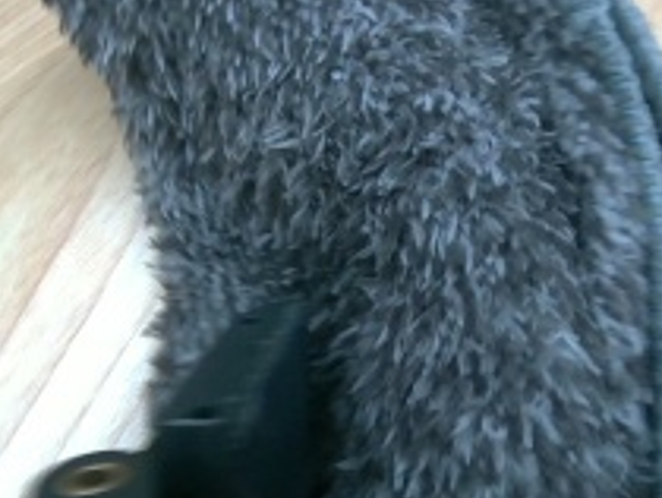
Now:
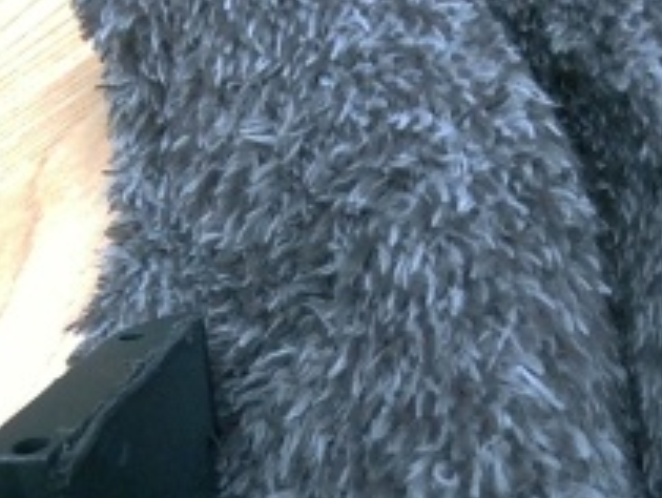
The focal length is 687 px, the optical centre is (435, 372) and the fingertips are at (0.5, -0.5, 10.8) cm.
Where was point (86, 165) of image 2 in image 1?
[36, 140]
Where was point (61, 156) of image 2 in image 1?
[11, 129]
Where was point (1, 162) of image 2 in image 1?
out of view
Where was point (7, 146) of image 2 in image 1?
out of view
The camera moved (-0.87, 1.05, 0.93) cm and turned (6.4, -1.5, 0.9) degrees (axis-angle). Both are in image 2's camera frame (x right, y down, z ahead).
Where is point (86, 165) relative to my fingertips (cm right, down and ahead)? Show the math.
Same point in image 1: (36, 140)
Lens distortion: small
With the camera's turn undone = (36, 140) rotated by (-6.4, 1.5, -0.9) degrees = (68, 231)
Shift in y = 231 − 165 = 66 px
Pixels from centre = 231 − 372 = -141 px
Depth = (focal length × move down − pixels from centre × move ahead) ÷ shift = (687 × 1.05 − (-141) × 0.93) ÷ 66 = (721.35 − (-131.13)) ÷ 66 = 852.48 ÷ 66 = 12.9 cm
Right of the camera = (x − centre x) × depth ÷ focal length = (86 − 435) × 12.9 ÷ 687 = -6.6 cm
Down from the camera = (y − centre y) × depth ÷ focal length = (165 − 372) × 12.9 ÷ 687 = -3.9 cm
Offset = (right, down, depth) − fingertips = (-6.6, -3.9, 12.9) − (0.5, -0.5, 10.8) = (-7.1, -3.4, 2.1) cm
Between the fingers? no
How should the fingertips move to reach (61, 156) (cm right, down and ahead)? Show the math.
Same point in image 1: (11, 129)
Lens distortion: small
With the camera's turn undone = (11, 129) rotated by (-6.4, 1.5, -0.9) degrees = (45, 222)
Shift in y = 222 − 156 = 66 px
Pixels from centre = 222 − 372 = -150 px
Depth = (focal length × move down − pixels from centre × move ahead) ÷ shift = (687 × 1.05 − (-150) × 0.93) ÷ 66 = (721.35 − (-139.5)) ÷ 66 = 860.85 ÷ 66 = 13.0 cm
Right of the camera = (x − centre x) × depth ÷ focal length = (61 − 435) × 13.0 ÷ 687 = -7.1 cm
Down from the camera = (y − centre y) × depth ÷ focal length = (156 − 372) × 13.0 ÷ 687 = -4.1 cm
Offset = (right, down, depth) − fingertips = (-7.1, -4.1, 13.0) − (0.5, -0.5, 10.8) = (-7.6, -3.6, 2.2) cm
Between the fingers? no
